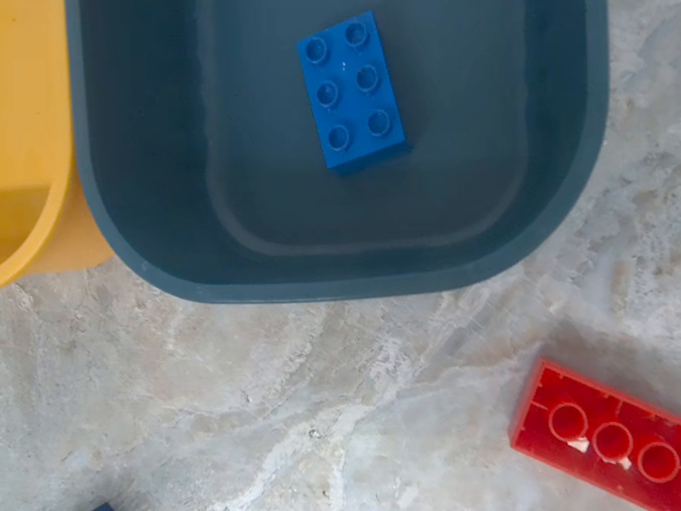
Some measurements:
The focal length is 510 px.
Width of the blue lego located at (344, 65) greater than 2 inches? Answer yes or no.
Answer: no
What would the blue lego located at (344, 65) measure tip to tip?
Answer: 2.0 inches
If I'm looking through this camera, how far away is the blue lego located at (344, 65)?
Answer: 7.7 inches
